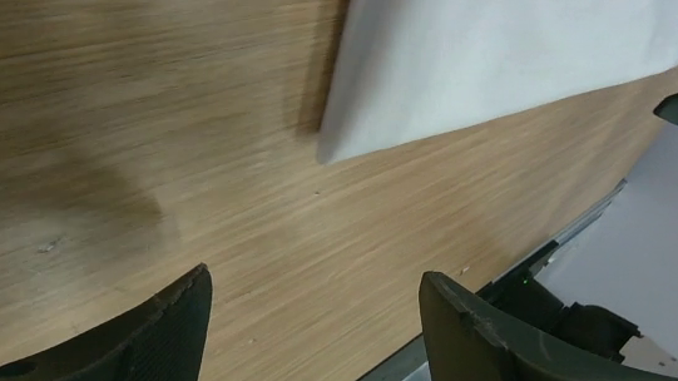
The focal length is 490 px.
Question: How far forward until the jaws are level with the white cloth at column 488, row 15? (in cm) Round it. Tell me briefly.
Answer: About 6 cm along the axis.

Question: Follow the gripper's pointing line: does it get within 3 cm of the white cloth? Return a boolean.
Answer: False

